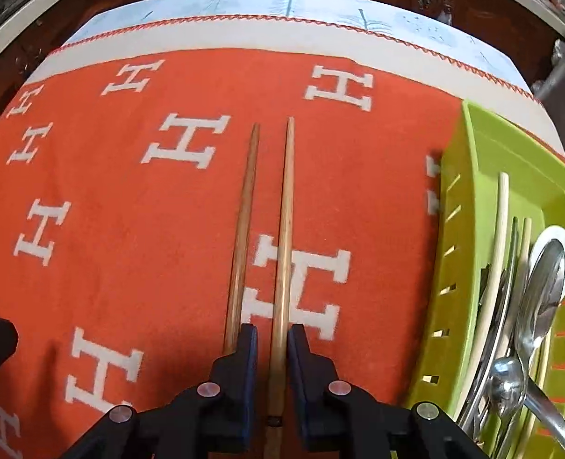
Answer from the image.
### Give me the depth of pixel <375, 394>. Report lengths in metres.
0.114 m

### what depth is pixel <331, 78> at
Report lengths in metres.
0.194 m

### Looking at this photo, is pixel <270, 199> farther from the camera than pixel <200, 292>? Answer yes or no.
yes

### How far is pixel <445, 241> from me, looking through this camera? Report lengths in metres.
0.133 m

### Need depth of pixel <292, 72> from the camera. Report lengths in metres.
0.196 m

### Depth reading at pixel <251, 146>? Report lengths in metres.
0.166 m

